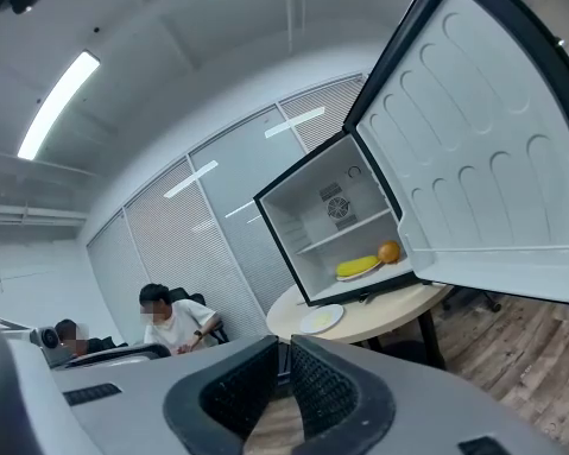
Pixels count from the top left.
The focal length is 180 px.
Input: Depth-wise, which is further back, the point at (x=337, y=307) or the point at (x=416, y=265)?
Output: point at (x=337, y=307)
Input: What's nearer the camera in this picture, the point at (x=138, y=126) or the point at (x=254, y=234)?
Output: point at (x=254, y=234)
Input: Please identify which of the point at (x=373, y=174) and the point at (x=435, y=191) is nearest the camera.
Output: point at (x=435, y=191)
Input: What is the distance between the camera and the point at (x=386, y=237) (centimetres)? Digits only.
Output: 62.6
